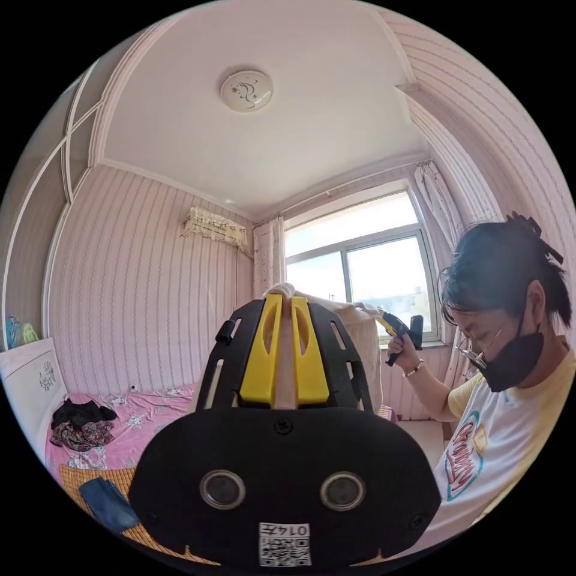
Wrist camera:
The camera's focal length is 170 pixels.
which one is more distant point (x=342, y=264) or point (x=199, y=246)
point (x=342, y=264)
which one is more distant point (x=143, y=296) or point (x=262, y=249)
point (x=262, y=249)
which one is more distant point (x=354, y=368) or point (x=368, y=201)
point (x=368, y=201)
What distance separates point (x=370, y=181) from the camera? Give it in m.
1.96
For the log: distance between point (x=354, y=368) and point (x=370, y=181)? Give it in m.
2.77
